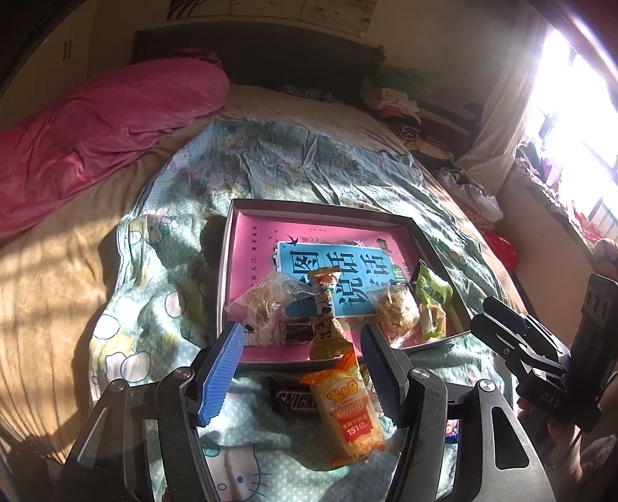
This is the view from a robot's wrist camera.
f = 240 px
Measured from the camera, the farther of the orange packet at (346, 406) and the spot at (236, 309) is the spot at (236, 309).
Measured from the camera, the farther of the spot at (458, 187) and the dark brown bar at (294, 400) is the spot at (458, 187).
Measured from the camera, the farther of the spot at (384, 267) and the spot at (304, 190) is the spot at (304, 190).
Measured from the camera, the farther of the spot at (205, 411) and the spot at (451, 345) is the spot at (451, 345).
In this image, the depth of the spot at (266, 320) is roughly 21 cm.
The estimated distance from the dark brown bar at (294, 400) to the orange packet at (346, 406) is 4 cm.
